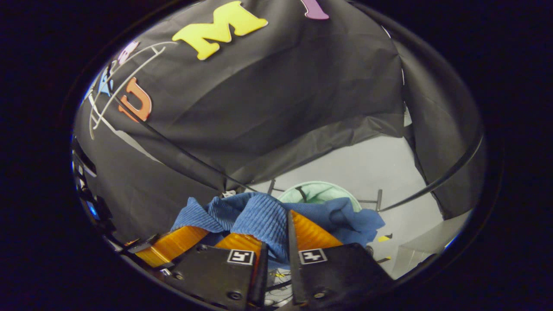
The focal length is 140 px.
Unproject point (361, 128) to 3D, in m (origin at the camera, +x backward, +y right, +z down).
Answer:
(-0.920, 0.675, -0.279)

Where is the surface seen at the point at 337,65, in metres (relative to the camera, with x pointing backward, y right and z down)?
(-0.484, 0.302, -0.540)

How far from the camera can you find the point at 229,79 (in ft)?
1.675

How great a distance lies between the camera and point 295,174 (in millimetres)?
1108

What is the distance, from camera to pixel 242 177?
3.057 feet

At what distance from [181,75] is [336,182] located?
3.924ft

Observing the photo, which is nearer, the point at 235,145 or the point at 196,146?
the point at 196,146

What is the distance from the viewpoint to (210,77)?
45.8 cm

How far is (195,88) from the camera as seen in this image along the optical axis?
44.7 cm

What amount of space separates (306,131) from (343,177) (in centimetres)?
47.8

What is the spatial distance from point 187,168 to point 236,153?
0.316 meters

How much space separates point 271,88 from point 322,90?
316mm

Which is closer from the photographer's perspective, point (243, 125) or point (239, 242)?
point (239, 242)

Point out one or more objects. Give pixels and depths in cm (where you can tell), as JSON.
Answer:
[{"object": "pale green laundry hamper", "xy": [320, 192]}, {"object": "blue garment", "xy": [263, 216]}, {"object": "light floor", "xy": [372, 172], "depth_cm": 82.3}]

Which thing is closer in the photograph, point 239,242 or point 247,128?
point 239,242

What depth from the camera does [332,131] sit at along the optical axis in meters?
0.972

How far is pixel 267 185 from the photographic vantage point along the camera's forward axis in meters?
1.085

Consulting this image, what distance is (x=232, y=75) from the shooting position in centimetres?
50.7
